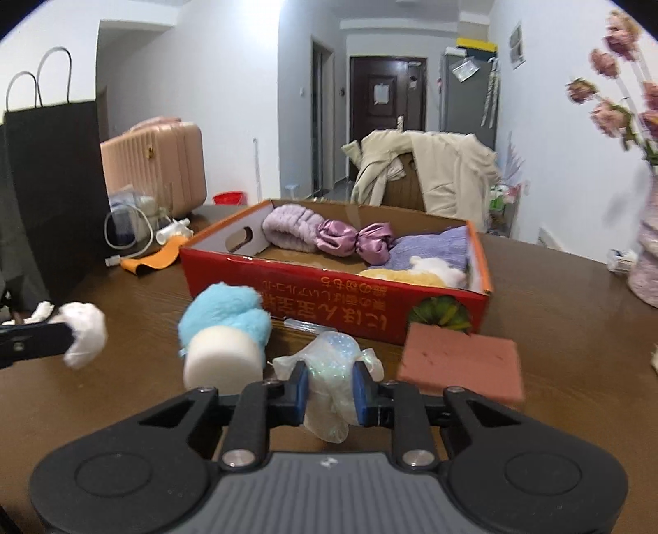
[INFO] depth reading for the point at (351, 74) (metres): 3.79
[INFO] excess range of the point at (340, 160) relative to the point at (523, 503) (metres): 4.28
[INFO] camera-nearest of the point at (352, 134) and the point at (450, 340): point at (450, 340)
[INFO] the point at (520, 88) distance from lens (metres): 1.41
